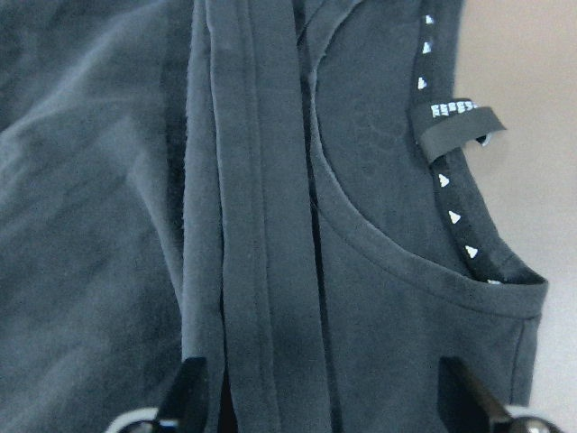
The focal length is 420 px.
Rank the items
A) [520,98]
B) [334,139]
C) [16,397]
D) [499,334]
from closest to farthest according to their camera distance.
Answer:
[16,397], [499,334], [334,139], [520,98]

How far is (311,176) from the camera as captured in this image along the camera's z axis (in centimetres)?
21.5

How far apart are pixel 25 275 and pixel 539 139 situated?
0.915ft

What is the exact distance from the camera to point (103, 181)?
20.2cm

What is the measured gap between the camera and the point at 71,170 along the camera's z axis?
7.83 inches

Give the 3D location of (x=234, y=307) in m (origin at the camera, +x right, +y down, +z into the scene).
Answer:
(-0.023, 0.039, 0.175)

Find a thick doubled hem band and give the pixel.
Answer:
(257, 180)

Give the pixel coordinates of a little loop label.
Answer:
(455, 126)

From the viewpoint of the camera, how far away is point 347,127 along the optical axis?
0.229 metres

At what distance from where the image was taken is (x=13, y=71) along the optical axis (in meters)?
0.212

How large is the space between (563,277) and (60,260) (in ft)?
0.807

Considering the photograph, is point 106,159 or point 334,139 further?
point 334,139

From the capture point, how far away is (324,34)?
0.238 meters

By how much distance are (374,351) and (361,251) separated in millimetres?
48

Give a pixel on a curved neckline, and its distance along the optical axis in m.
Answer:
(397, 262), 0.206 m

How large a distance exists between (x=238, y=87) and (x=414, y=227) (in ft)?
0.370

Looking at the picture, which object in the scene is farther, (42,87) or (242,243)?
(42,87)

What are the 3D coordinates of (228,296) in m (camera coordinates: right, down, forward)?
(-0.026, 0.034, 0.176)

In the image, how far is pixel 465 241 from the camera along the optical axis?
0.213 m

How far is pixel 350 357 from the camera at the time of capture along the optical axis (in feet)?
0.628
